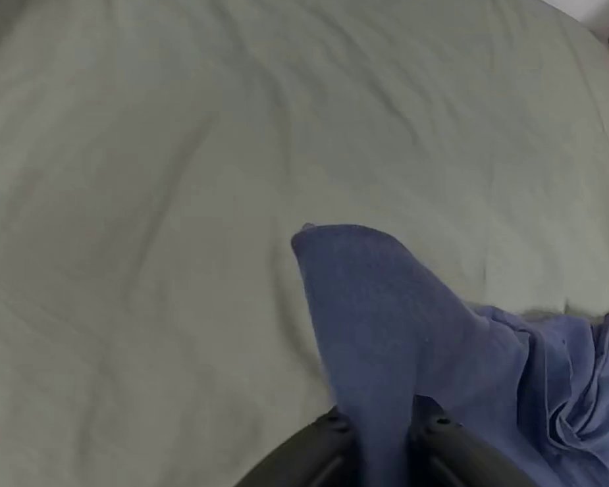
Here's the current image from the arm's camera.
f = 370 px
The depth at the point at (110, 236) is 240 mm.
The distance between the camera and the point at (422, 99) comes out to 364 mm.
In this image, the depth of the point at (311, 141) is roughly 306 mm.
The direct distance between the point at (511, 266) and the point at (376, 461) works out to 247 mm.
The point at (422, 99) and the point at (174, 378) sit about 343 mm from each other.
Of the point at (511, 266) and the point at (174, 378), the one sitting further away is the point at (511, 266).
In the comparison between the point at (107, 210) and the point at (376, 461), the closer to the camera is the point at (376, 461).
